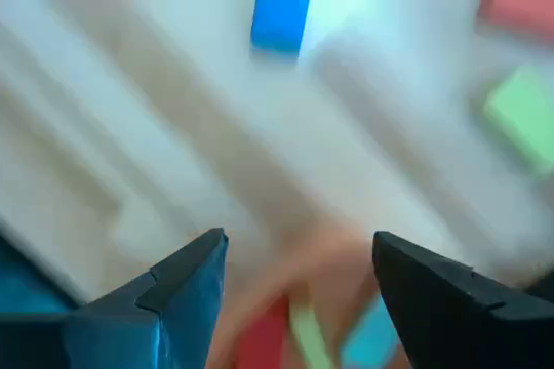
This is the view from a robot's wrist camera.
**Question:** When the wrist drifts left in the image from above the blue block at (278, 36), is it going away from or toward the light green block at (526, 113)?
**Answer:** away from

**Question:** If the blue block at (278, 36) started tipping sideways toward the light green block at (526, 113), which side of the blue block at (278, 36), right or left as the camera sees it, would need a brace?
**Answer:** right

